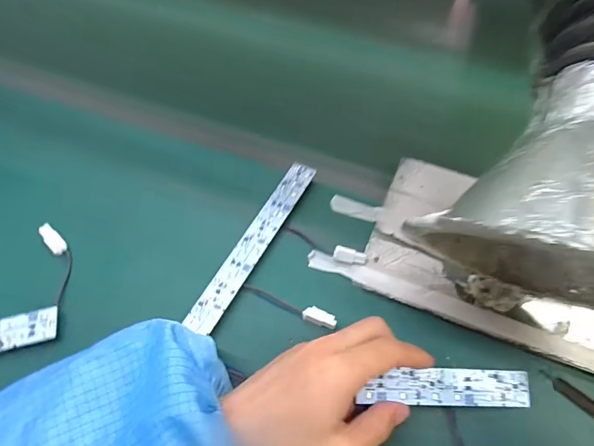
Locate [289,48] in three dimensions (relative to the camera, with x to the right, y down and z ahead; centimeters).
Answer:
(-0.9, -24.2, 54.1)

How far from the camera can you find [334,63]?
545 millimetres

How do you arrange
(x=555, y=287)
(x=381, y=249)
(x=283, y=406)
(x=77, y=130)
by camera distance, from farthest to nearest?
1. (x=77, y=130)
2. (x=381, y=249)
3. (x=555, y=287)
4. (x=283, y=406)

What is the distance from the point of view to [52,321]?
0.313 metres

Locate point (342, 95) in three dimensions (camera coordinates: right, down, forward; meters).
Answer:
(0.065, -0.180, 0.547)

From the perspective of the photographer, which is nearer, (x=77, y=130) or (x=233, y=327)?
(x=233, y=327)

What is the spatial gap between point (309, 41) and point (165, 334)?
457 mm

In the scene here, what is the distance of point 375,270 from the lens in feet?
1.067

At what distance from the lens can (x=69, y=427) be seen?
21.9 centimetres

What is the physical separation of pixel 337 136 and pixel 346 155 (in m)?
0.030

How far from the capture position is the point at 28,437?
21.5 centimetres

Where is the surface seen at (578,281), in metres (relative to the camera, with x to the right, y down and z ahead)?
(0.198, 0.041, 0.266)

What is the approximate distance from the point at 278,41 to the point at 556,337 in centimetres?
47.5

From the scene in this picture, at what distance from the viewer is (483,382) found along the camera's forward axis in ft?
0.892

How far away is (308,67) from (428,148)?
0.656ft

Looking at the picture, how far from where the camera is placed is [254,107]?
52.6 cm

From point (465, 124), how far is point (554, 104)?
0.291 metres

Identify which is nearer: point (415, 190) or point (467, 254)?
point (467, 254)

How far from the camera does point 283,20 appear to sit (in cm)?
54.3

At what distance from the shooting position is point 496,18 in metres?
0.486

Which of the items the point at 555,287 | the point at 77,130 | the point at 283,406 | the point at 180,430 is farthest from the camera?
the point at 77,130

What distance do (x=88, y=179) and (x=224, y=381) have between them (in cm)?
57.2

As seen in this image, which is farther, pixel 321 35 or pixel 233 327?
pixel 321 35
